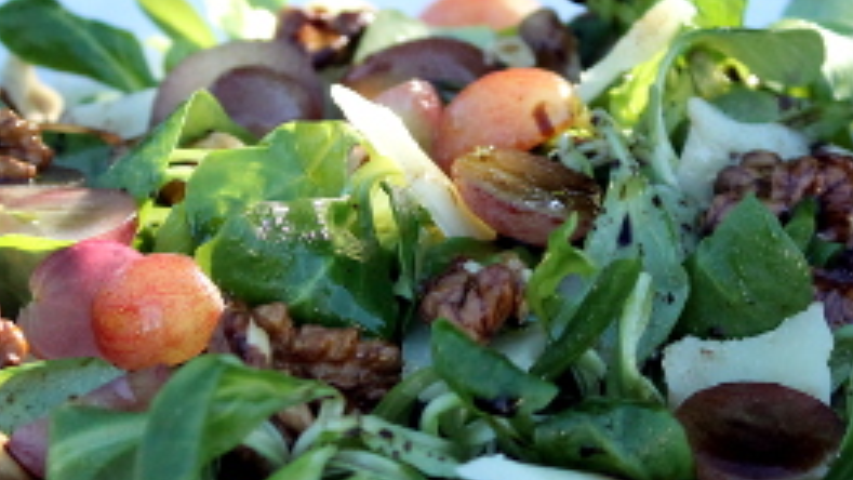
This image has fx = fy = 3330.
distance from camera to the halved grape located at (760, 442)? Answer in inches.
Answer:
~18.3 inches
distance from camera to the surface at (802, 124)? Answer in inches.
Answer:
~21.5 inches
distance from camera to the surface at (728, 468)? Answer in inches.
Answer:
~18.1 inches
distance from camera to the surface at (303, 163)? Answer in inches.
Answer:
~20.1 inches
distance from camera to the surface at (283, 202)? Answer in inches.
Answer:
~19.6 inches
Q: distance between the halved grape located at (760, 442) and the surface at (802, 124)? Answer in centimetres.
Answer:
~9.7 centimetres
